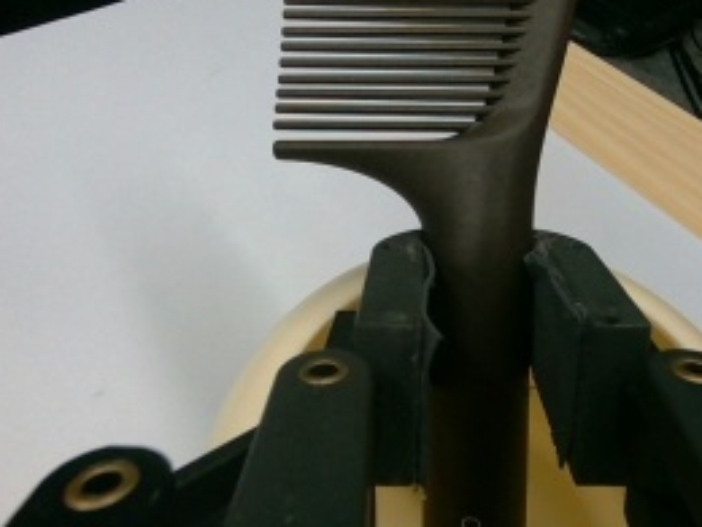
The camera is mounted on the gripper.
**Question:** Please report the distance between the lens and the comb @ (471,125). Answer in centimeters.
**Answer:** 8.2 centimeters.

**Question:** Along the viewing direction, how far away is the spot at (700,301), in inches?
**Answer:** 8.5 inches.

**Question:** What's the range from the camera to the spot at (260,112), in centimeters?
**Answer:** 30.5 centimeters.

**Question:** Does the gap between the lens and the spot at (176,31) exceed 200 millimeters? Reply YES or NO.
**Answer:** YES.

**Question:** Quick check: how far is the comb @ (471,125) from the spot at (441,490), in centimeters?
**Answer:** 5.5 centimeters.

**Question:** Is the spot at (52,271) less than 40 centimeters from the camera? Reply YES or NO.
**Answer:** YES.

